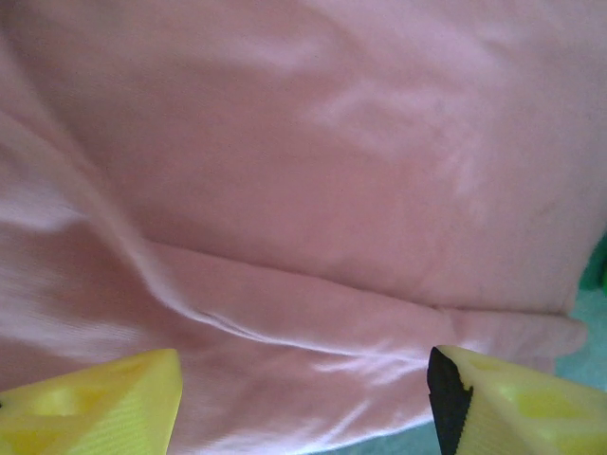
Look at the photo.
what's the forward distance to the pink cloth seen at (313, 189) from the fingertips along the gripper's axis Estimated 0.060 m.
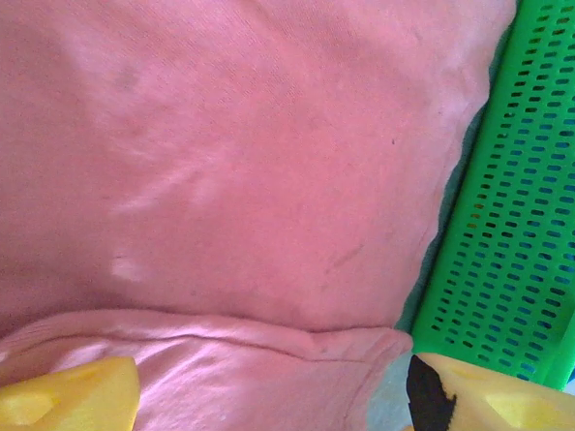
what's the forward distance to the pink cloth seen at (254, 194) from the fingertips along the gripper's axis Estimated 0.051 m.
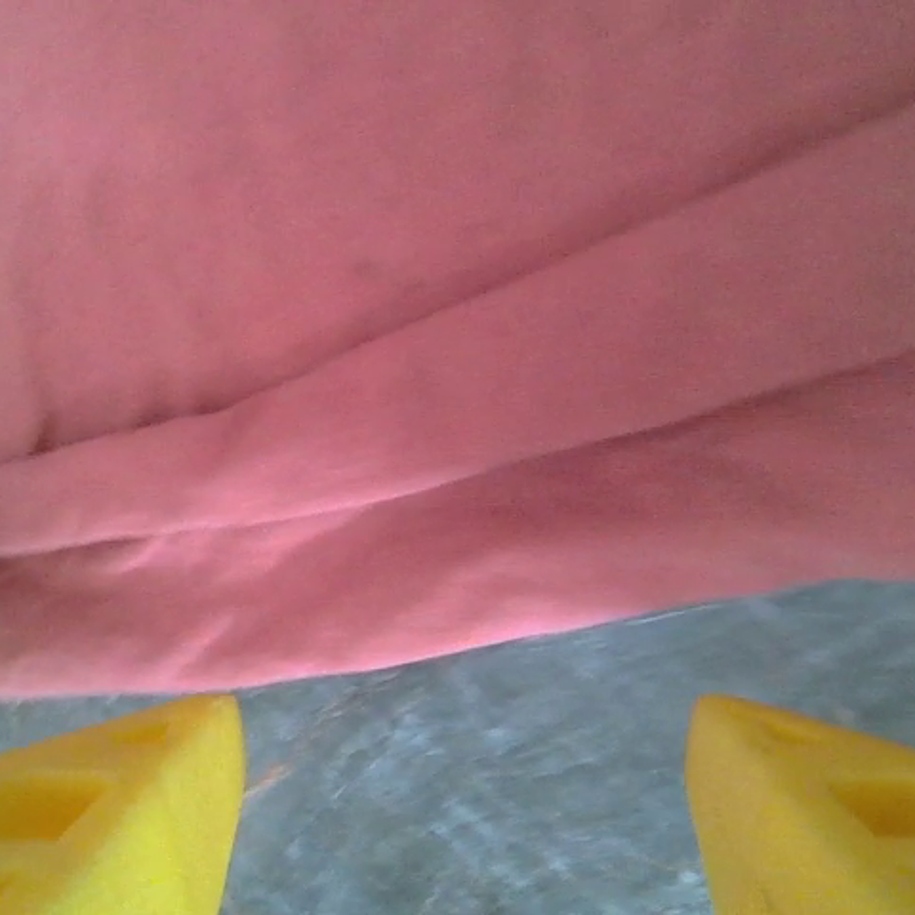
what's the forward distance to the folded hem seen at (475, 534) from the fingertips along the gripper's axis Estimated 0.074 m.
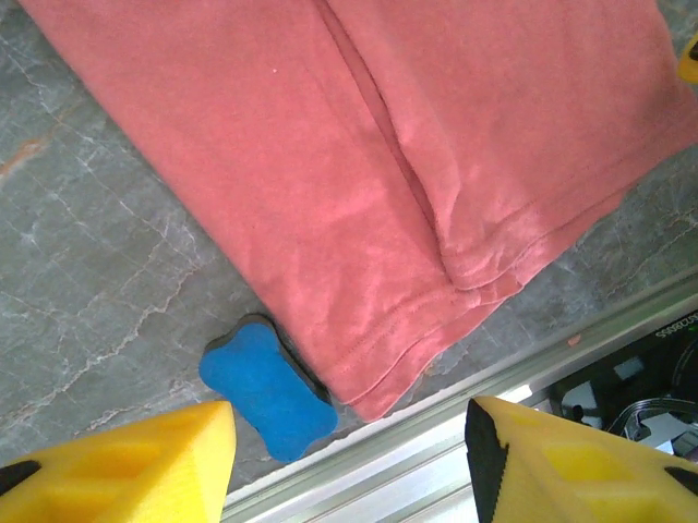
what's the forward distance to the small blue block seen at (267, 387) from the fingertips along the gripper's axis Estimated 0.082 m.
